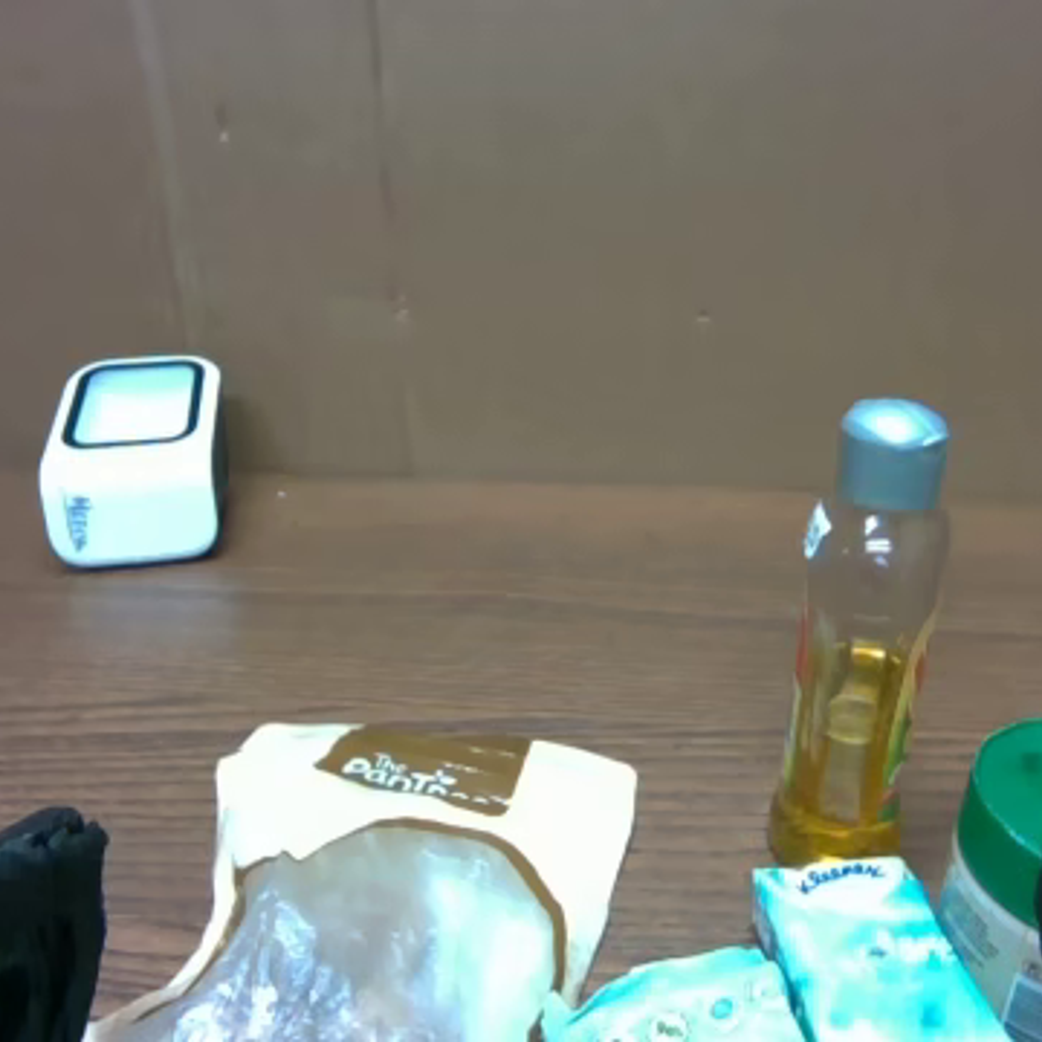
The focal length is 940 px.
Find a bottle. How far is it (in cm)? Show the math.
Location: (878, 522)
Edges: (800, 626), (923, 642)
Size in pixels = √((923 − 800)² + (642 − 626)²) = 124 px
Physical size ≈ 3.7 cm
Depth = focal length × physical size / size in pixels = 940 × 3.7 / 124 = 28.0 cm
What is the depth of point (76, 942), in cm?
8.7
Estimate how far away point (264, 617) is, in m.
0.481
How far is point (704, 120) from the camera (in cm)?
53.5
